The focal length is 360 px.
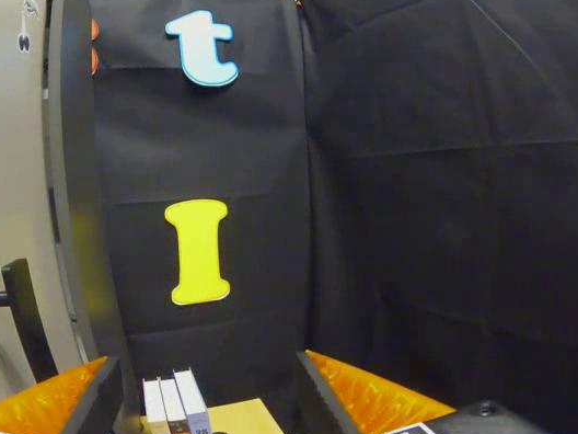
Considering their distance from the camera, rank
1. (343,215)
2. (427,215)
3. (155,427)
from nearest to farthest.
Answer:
(155,427), (427,215), (343,215)

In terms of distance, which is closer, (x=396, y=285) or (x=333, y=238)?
(x=396, y=285)

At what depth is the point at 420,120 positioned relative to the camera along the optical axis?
727 mm

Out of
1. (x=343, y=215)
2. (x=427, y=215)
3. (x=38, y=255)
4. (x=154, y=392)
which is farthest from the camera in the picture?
(x=343, y=215)

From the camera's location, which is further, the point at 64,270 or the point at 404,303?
the point at 404,303

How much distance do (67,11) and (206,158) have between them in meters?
0.63

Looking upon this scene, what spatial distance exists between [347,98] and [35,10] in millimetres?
808

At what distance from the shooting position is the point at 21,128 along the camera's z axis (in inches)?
9.85

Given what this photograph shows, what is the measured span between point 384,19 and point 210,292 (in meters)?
0.97

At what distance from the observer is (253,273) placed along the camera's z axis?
3.349 ft

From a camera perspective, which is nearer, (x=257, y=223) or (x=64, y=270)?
(x=64, y=270)

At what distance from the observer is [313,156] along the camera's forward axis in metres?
1.07

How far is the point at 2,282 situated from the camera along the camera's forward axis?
0.18 m

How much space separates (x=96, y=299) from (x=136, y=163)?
525 mm

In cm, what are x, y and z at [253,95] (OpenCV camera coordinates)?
(-9.4, -41.3, 99.9)

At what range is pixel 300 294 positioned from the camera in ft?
3.62

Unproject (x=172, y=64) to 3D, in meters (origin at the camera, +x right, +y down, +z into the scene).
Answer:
(-0.314, -0.501, 0.878)

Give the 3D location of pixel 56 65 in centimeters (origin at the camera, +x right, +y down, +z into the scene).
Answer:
(-26.2, -20.6, 30.8)

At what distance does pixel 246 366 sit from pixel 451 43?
1.15m

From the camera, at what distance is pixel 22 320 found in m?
0.13

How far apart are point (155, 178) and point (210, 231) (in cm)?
22.6

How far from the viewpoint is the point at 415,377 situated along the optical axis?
29.96 inches

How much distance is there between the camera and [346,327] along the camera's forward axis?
99.6 cm
